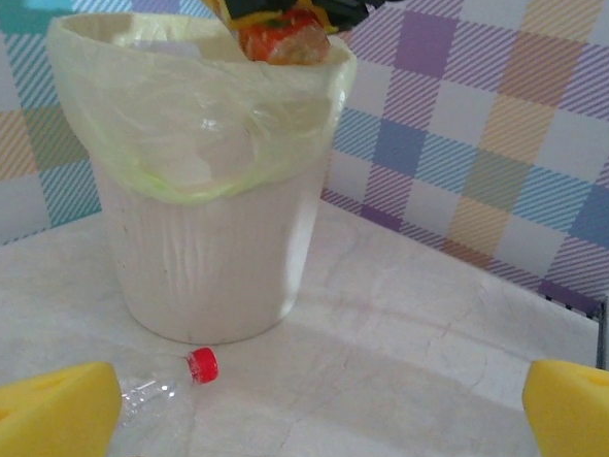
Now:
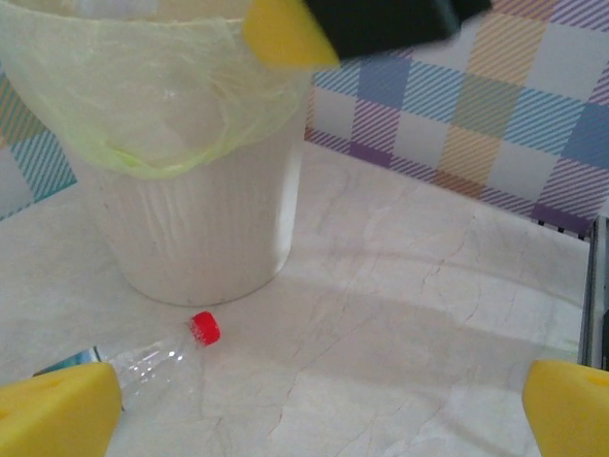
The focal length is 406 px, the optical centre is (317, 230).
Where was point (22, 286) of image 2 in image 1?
[23, 305]
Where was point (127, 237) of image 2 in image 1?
[139, 263]
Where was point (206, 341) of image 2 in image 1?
[203, 379]
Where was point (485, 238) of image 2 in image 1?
[493, 307]
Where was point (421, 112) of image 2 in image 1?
[434, 182]
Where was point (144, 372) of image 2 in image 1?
[136, 403]
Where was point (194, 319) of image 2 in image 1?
[193, 354]
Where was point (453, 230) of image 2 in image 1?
[461, 296]
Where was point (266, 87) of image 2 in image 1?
[296, 129]
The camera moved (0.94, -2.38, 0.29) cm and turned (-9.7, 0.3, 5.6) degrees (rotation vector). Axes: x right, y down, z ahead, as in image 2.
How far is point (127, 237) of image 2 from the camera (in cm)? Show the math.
Same point in image 1: (139, 263)
Lens distortion: small
Without the rotation = (139, 263) rotated by (9.7, -0.3, -5.6) degrees = (138, 212)
Disparity in y = 212 - 237 = -25 px
Pixels from centre = 212 - 230 = -18 px
Depth = (focal length × move down - pixels from centre × move ahead) / disparity = (406 × (-2.38) - (-18) × 0.29) / (-25) = (-966.28 - (-5.22)) / (-25) = -961.06 / (-25) = 38.4 cm
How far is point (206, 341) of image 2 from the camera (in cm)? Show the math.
Same point in image 1: (203, 379)
Lens distortion: small
Without the rotation = (203, 379) rotated by (9.7, -0.3, -5.6) degrees = (217, 315)
Disparity in y = 315 - 341 = -26 px
Pixels from centre = 315 - 230 = 85 px
Depth = (focal length × move down - pixels from centre × move ahead) / disparity = (406 × (-2.38) - 85 × 0.29) / (-26) = (-966.28 - 24.65) / (-26) = -990.93 / (-26) = 38.1 cm
